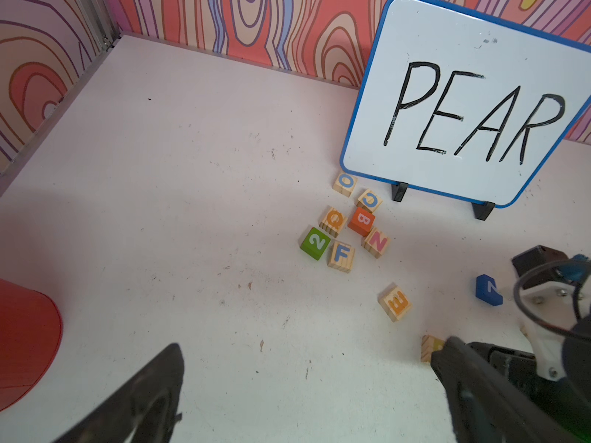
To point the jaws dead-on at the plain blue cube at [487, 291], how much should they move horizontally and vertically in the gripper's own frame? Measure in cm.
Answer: right by 25.6, down by 15.3
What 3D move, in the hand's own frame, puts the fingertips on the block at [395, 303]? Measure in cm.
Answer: right by 11.7, down by 14.2, forward by 16.9
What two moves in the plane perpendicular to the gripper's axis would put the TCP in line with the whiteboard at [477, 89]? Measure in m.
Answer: right by 0.229, up by 0.081
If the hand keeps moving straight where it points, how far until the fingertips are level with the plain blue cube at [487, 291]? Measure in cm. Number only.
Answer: 20.1
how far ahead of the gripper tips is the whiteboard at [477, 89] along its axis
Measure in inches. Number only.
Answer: 11.8
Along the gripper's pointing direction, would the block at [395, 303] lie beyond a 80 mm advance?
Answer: Yep
